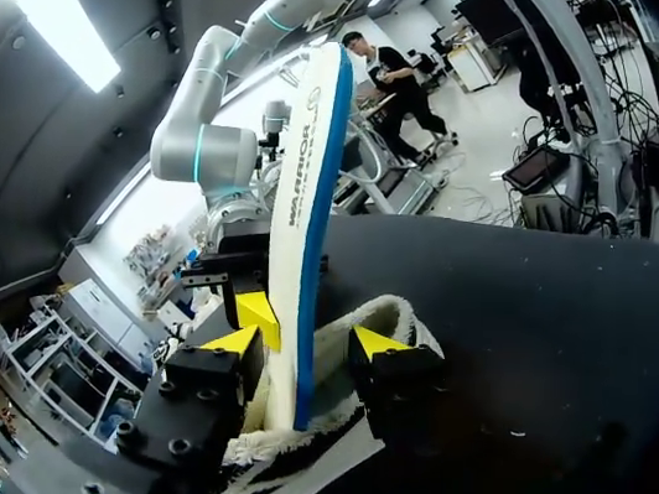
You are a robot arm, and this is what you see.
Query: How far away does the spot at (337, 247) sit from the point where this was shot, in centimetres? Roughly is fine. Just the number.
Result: 40
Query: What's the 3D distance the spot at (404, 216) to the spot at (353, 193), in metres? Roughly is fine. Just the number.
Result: 1.88
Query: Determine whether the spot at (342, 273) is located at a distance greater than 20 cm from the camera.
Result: Yes
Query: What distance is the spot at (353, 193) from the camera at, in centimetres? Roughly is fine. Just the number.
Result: 216
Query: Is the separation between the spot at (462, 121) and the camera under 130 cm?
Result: No
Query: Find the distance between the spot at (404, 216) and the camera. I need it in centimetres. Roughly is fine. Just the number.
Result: 33
